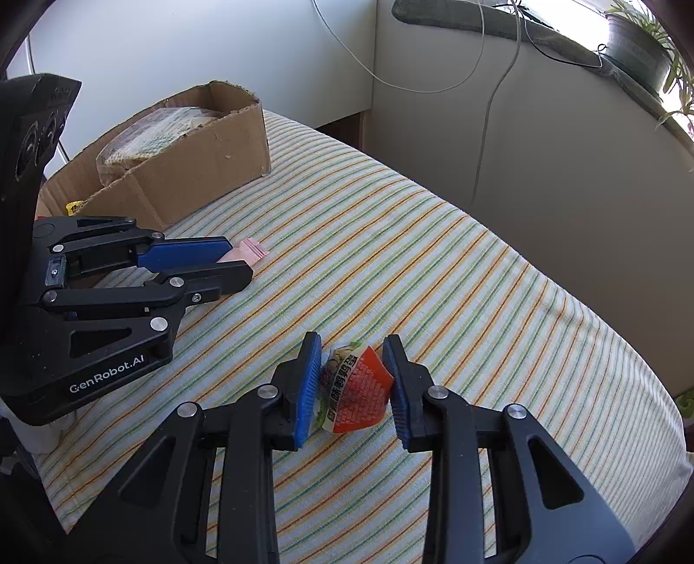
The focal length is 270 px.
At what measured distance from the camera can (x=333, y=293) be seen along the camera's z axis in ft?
0.464

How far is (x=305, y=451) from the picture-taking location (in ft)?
0.321

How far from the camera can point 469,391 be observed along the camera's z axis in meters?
0.112

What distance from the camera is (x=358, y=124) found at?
0.617m

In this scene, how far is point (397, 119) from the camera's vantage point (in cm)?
52.8

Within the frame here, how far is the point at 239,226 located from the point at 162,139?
4.06 inches

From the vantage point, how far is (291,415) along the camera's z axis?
68 mm

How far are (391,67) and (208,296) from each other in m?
0.582

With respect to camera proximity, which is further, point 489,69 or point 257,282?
point 489,69

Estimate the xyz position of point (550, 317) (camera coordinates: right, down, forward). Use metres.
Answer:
(0.126, 0.028, 0.130)

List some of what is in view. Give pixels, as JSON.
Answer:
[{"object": "plant pot", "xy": [638, 48]}]

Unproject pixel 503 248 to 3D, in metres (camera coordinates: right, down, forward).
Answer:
(0.106, -0.017, 0.160)

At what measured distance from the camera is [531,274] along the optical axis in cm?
14.8

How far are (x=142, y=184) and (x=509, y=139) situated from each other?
0.515 m

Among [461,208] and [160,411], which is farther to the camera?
[461,208]

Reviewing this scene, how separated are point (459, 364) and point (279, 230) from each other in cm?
13.2

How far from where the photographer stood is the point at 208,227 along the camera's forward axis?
0.168 metres

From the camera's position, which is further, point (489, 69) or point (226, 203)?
point (489, 69)
